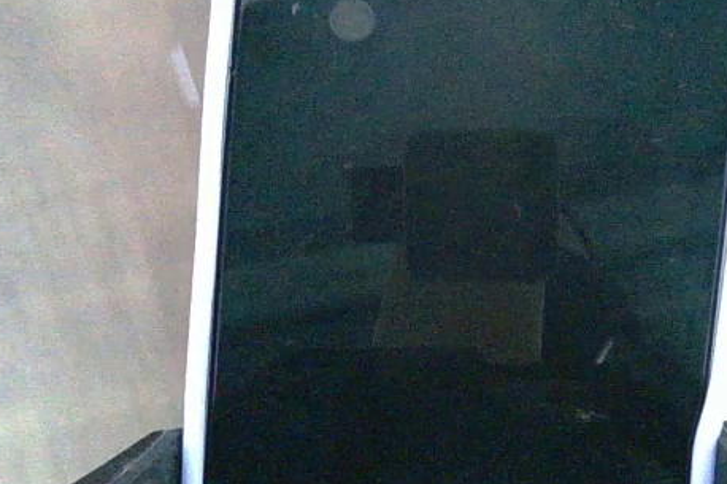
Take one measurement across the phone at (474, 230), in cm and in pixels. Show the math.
Real span ~ 7.5 cm
Edges: (200, 211), (719, 247)
Span in the image = sqrt((719 - 200)**2 + (247 - 211)**2) = 520 px
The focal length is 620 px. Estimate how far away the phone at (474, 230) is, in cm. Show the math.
Distance from the camera = focal length * real span / span in the image = 620 * 7.5 / 520 = 8.9 cm
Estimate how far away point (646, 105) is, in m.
0.088
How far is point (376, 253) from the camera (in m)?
0.089
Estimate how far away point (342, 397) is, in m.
0.089
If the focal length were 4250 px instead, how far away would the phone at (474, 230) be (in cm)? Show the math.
Distance from the camera = focal length * real span / span in the image = 4250 * 7.5 / 520 = 61.3 cm
